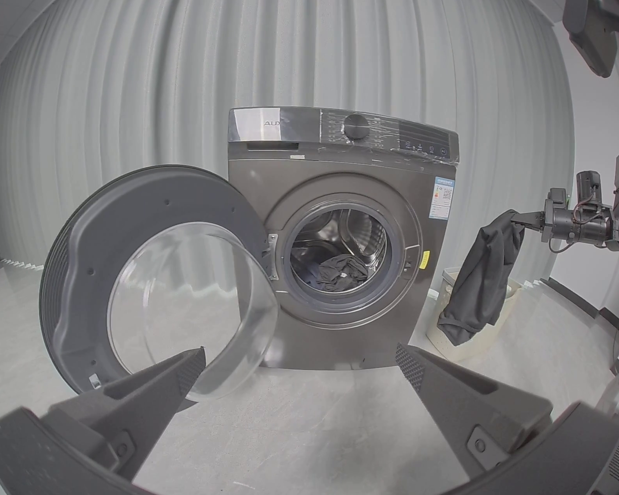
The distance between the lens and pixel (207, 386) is 0.296 m.
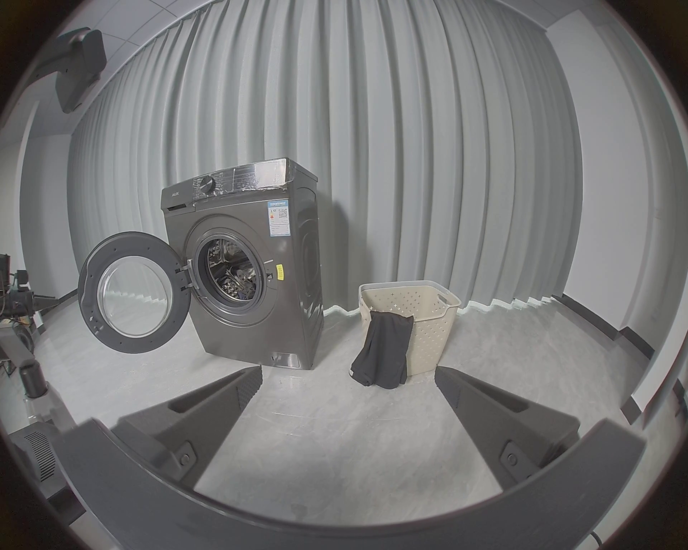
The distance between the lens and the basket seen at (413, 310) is 0.892 m.
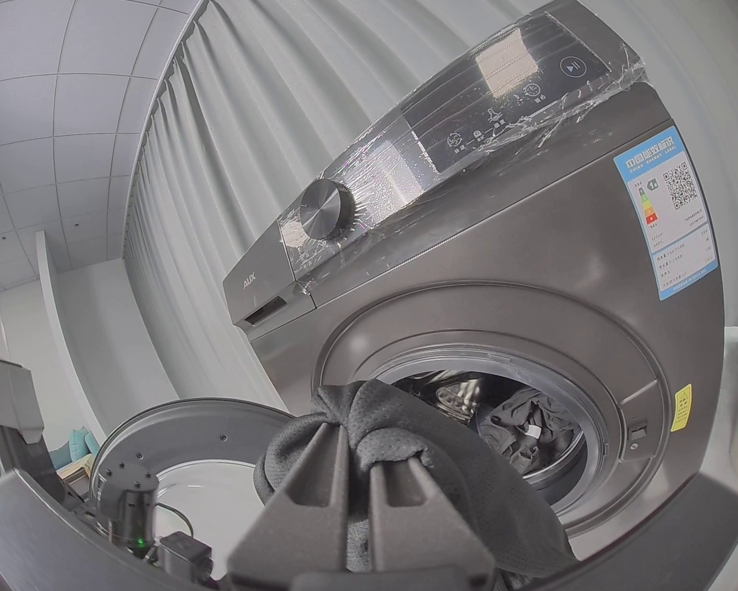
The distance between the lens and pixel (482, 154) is 0.150 m.
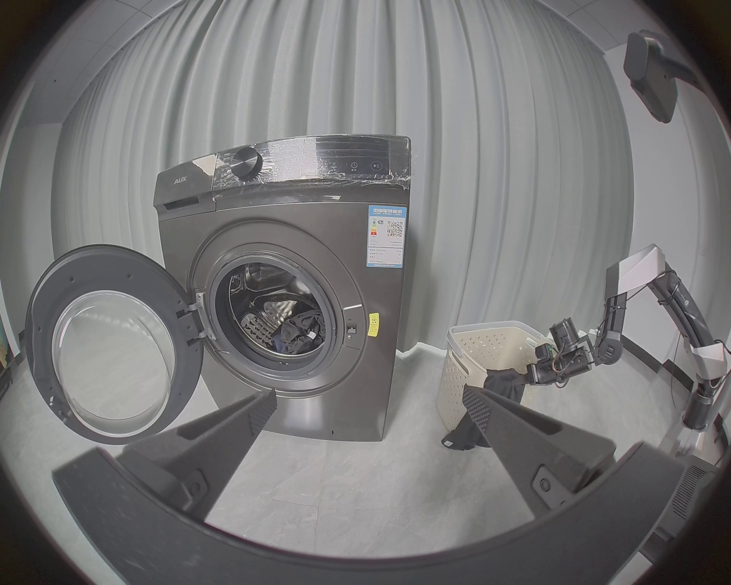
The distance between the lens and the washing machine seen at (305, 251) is 0.366 m.
